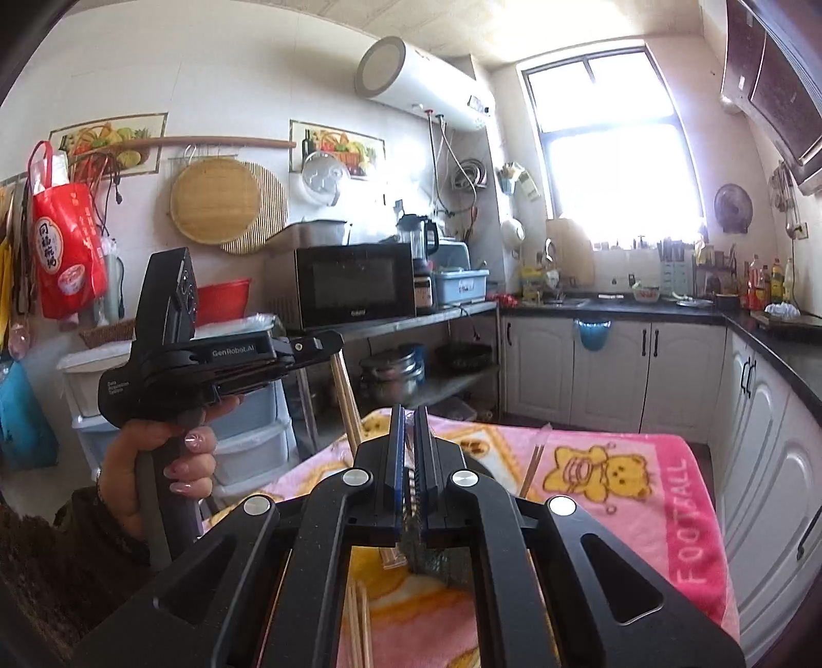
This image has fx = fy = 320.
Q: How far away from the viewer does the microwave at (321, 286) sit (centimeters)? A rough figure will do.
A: It's 95 centimeters away.
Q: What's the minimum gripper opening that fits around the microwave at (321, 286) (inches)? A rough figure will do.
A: About 10 inches.
